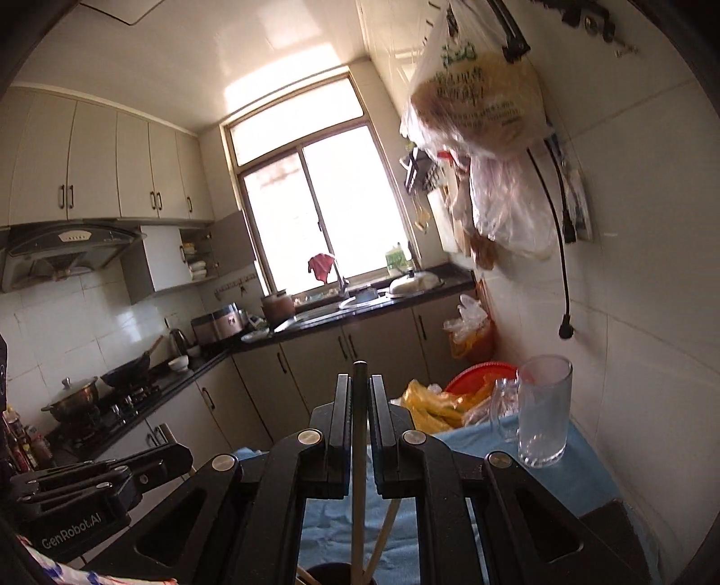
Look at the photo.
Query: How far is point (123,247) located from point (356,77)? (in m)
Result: 1.98m
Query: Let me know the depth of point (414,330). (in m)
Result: 1.37m
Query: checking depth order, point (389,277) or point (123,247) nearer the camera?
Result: Point (123,247)
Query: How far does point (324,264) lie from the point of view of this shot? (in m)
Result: 1.75m
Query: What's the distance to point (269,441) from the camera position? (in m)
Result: 1.66m
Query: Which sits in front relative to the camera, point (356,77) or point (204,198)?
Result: Point (356,77)
